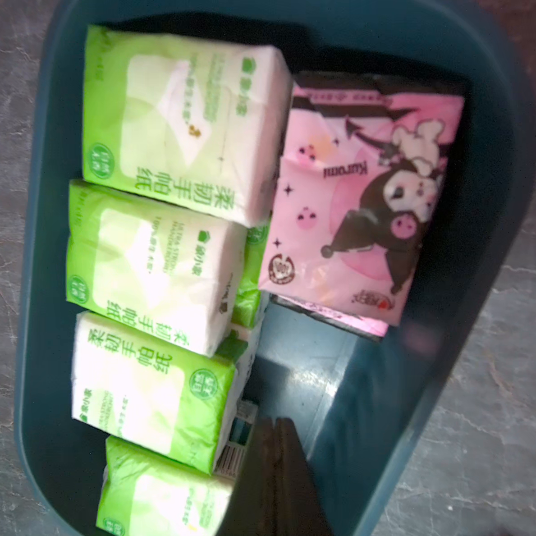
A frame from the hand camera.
Tell me if the pink packet would slide into a 10cm opening without touching the sides.

Yes.

what is distance between the storage box seen at (500, 224) and the pink packet seen at (355, 201)
In cm, please.

4.0

Tell me the distance from the viewpoint to the pink packet. In cm, please.

9.7

